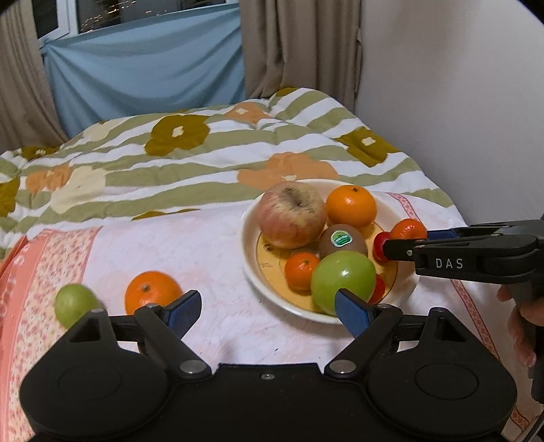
What distance is the surface at (325, 45) from the camera at? In cm, please. Just the number. 101.5
Find the distance between the surface at (163, 283) and the surface at (278, 338). In cm, please. Just the number. 11.4
the surface at (350, 130) vs the surface at (278, 338), which is further away surface at (350, 130)
Work out how far the surface at (251, 112) is from the camera's viewpoint. In cm, please. Just the number. 101.5
How long would a straight line from the surface at (350, 130) to the surface at (455, 301) be? In cm, please. Just the number. 82.9
